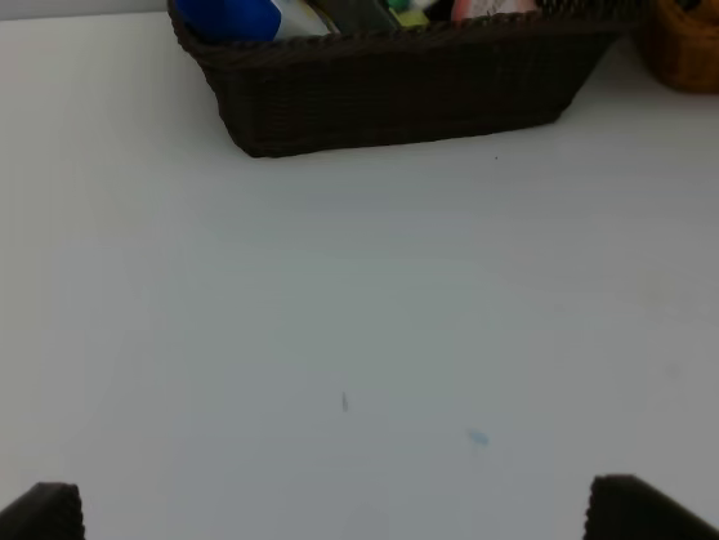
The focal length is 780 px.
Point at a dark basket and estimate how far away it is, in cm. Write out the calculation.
Position in the image: (397, 97)
Endpoints: (205, 78), (588, 78)
Size in pixels = 588 - 205 = 383 px
Real size ≈ 25.4 cm
Depth = focal length * real size / size in pixels = 780 * 25.4 / 383 = 51.7 cm
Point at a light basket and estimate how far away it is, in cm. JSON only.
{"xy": [680, 39], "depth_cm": 55.9}
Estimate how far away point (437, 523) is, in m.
0.39
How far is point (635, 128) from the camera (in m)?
0.57
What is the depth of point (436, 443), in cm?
41.6
